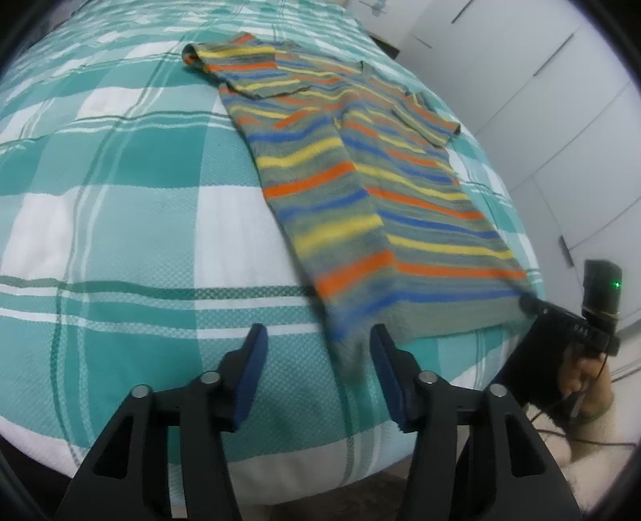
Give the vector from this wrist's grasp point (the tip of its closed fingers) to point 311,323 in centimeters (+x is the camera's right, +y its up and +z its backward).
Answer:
(-0.3, 0.2, -1.4)

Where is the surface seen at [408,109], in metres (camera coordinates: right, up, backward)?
(0.168, 0.288, -0.363)

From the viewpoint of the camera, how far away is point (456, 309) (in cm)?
20.1

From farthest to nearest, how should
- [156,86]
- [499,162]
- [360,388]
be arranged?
[499,162] → [156,86] → [360,388]

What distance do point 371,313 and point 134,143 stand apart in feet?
0.737

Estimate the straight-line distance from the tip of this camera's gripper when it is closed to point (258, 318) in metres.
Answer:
0.033

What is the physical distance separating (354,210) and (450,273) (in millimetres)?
120

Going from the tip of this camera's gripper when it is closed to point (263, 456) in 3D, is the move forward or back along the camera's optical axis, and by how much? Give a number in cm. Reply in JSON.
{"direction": "back", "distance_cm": 2.8}

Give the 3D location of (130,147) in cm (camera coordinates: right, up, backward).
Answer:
(-14.9, 9.6, -14.0)

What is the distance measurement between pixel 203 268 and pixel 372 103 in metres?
0.344

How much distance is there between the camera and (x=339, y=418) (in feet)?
0.416

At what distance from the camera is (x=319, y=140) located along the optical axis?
0.193 metres

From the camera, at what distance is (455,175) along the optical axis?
315 mm

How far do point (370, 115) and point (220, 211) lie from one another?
253mm

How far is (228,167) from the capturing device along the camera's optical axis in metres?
0.166

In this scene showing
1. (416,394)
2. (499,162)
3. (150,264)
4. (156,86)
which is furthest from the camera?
(499,162)

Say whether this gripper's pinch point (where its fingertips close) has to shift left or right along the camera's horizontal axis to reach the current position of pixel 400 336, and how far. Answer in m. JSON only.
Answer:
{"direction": "right", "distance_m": 0.057}

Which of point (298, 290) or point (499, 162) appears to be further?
point (499, 162)

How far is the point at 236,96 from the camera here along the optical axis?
204 mm

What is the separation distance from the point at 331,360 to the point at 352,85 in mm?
383

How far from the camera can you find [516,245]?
1.125 ft

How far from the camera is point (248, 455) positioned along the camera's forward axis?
3.91 inches

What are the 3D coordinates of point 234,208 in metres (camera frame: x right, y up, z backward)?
(-0.054, 0.039, -0.155)

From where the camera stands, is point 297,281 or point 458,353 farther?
point 458,353

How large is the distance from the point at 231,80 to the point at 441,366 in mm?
355

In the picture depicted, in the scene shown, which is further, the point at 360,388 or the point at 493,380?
the point at 493,380

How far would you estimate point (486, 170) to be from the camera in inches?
16.41
